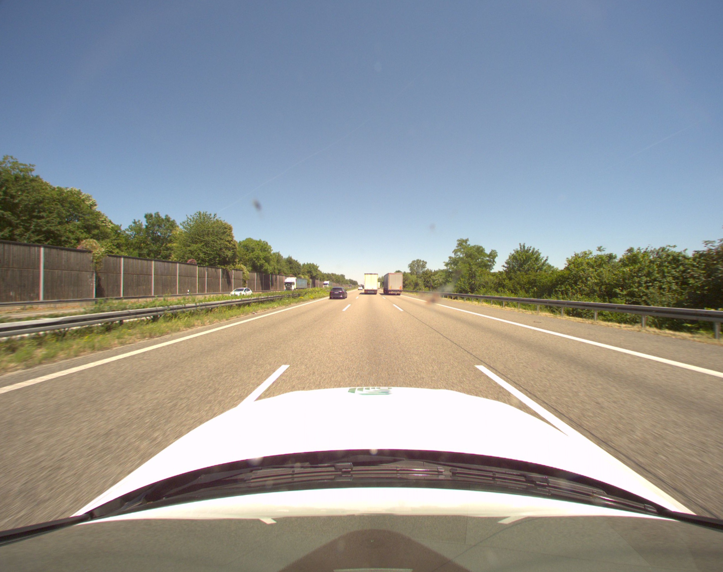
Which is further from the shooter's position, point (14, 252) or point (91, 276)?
point (91, 276)

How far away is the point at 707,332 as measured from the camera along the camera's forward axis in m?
9.20

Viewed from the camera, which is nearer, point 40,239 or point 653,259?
point 653,259

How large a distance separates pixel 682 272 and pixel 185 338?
68.8 ft

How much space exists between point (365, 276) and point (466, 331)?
136 ft

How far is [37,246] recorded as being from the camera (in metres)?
22.8

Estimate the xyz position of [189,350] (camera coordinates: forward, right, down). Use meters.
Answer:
(6.66, -4.36, 1.61)

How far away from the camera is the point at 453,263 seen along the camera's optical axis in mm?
42636

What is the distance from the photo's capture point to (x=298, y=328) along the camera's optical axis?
401 inches

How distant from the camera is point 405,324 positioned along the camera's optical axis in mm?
10810

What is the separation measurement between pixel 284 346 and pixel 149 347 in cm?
356

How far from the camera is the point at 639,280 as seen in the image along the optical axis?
1407 centimetres

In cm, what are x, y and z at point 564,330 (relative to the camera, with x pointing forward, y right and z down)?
(911, 668, 153)

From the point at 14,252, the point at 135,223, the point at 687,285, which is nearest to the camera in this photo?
the point at 687,285

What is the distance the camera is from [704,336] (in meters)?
7.94

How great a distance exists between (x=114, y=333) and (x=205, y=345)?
3614 millimetres

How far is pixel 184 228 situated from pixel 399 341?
50.8 meters

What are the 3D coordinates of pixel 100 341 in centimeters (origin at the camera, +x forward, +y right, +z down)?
(699, -688, 146)

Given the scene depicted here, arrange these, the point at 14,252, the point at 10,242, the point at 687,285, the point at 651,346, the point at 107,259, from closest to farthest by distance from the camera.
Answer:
the point at 651,346
the point at 687,285
the point at 14,252
the point at 10,242
the point at 107,259

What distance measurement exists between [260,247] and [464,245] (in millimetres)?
51359

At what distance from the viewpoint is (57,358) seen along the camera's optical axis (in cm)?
588

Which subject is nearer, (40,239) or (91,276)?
(40,239)

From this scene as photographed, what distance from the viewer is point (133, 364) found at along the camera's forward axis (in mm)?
5549
